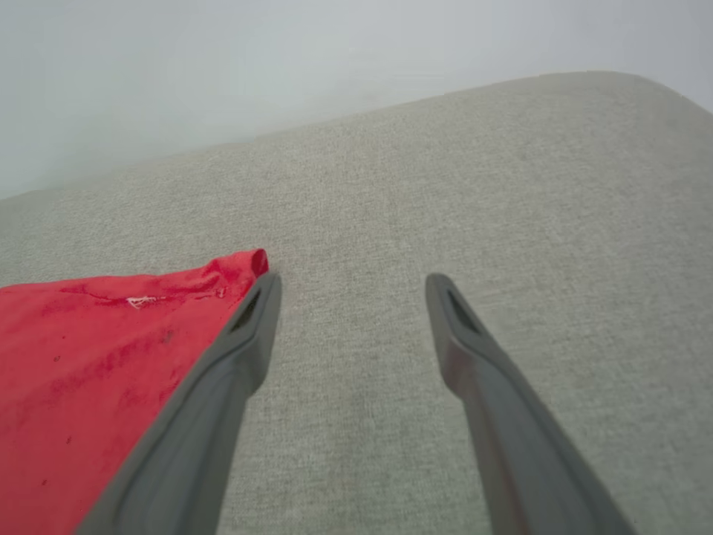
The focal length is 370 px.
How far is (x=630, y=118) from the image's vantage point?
0.26m

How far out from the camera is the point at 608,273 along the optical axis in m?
0.17

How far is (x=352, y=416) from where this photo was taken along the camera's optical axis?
149 millimetres

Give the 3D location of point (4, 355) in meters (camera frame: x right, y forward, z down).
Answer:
(-0.202, 0.195, 0.051)

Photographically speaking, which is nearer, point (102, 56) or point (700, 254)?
point (700, 254)

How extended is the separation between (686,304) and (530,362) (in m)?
0.08

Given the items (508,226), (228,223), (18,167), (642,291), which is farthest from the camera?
(18,167)

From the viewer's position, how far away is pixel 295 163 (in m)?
0.29

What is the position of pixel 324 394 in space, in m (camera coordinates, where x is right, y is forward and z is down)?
(-0.014, 0.156, 0.055)

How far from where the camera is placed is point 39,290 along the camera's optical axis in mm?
223

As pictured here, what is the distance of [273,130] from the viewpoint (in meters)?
0.52

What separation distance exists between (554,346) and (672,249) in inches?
3.42

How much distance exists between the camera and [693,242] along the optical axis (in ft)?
0.59

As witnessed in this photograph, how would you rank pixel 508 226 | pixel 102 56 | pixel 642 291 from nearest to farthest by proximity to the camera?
1. pixel 642 291
2. pixel 508 226
3. pixel 102 56

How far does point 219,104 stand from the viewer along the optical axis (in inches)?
19.31

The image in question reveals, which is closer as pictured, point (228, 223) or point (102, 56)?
point (228, 223)

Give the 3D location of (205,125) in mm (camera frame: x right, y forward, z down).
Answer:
(-217, 510, -204)

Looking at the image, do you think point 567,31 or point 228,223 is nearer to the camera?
point 228,223

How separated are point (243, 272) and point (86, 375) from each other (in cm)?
9.3

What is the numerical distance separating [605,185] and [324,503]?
0.22 meters

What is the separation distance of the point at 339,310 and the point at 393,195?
3.65 inches

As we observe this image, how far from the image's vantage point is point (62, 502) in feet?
0.46

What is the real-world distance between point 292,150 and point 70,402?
0.24 meters
